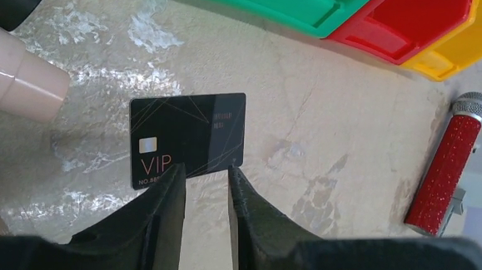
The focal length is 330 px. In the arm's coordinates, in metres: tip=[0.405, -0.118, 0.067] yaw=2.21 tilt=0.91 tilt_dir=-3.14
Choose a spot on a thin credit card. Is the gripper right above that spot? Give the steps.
Thin credit card: at (196, 131)
Where the gripper would land: (152, 148)
Offset right in the picture ≈ 0.031 m
Offset up in the picture ≈ 0.006 m
Picture right, in the arm's axes = (cos(yaw), sin(yaw)) = (cos(2.21), sin(2.21)) = (-0.597, 0.803)
Picture up, in the arm's axes = (-sin(yaw), cos(yaw)) = (-0.803, -0.597)
Move = offset right · picture right + offset up · picture up = 0.031 · (-0.597, 0.803) + 0.006 · (-0.803, -0.597) = (-0.023, 0.021) m
Goal = tip + move = (0.405, -0.118) + (-0.023, 0.021) = (0.382, -0.097) m
Length of the move = √((-0.023)² + 0.021²) = 0.031 m
Lined up (within 0.02 m)? 0.031 ≥ 0.02, so no
